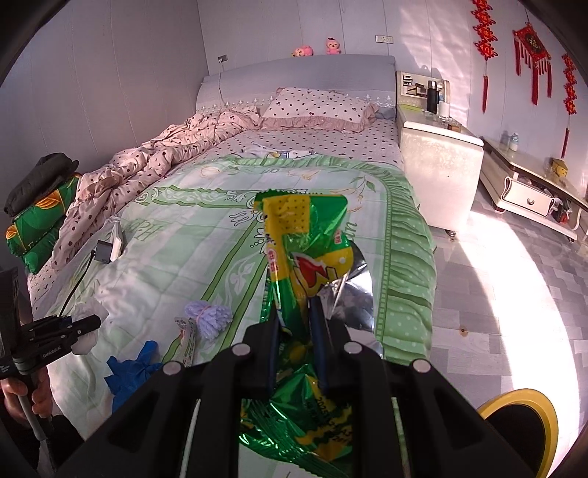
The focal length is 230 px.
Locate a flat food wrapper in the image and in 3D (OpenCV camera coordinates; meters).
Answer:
(185, 339), at (-0.176, 0.143, 0.315)

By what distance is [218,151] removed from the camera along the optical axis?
1199 millimetres

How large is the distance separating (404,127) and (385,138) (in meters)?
0.181

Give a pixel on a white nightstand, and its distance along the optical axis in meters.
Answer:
(437, 177), 0.935 meters

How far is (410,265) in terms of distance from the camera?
0.372 m

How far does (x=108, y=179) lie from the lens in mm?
820

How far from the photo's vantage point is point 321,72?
4.770ft

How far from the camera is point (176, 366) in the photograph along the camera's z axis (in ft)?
0.211

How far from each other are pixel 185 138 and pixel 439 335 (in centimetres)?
196.9

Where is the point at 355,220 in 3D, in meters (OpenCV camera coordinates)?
(0.133, -0.067, 0.476)

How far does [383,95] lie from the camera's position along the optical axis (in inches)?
53.07

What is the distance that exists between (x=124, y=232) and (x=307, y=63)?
1.926m

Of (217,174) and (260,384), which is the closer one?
(260,384)

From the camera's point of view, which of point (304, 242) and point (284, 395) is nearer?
point (284, 395)

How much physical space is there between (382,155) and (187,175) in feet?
2.725

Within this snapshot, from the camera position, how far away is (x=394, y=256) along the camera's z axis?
38.8 centimetres

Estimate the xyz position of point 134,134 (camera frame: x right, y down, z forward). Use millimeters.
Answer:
(-1410, -1024, 1428)

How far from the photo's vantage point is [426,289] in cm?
34.4

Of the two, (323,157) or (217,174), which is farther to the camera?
(323,157)
